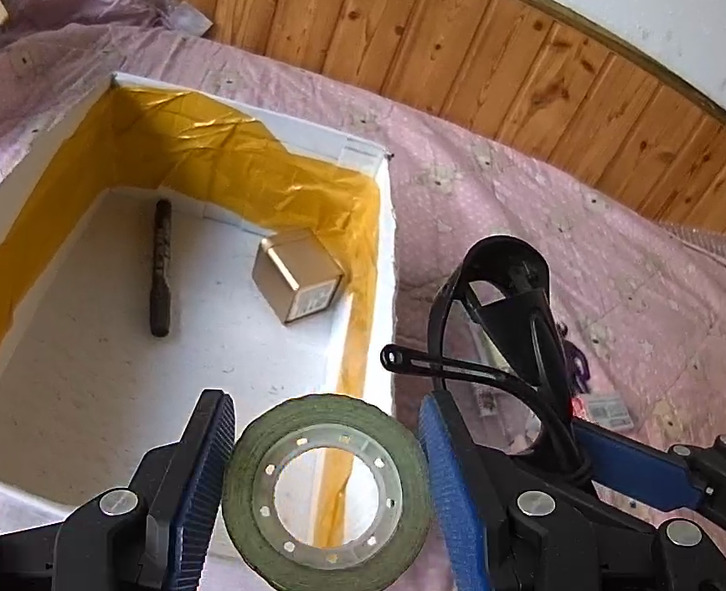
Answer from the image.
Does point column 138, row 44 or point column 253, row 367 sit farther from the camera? point column 138, row 44
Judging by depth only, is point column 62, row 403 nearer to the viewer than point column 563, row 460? nope
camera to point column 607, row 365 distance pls ~49 cm
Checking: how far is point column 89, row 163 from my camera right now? ~35 cm
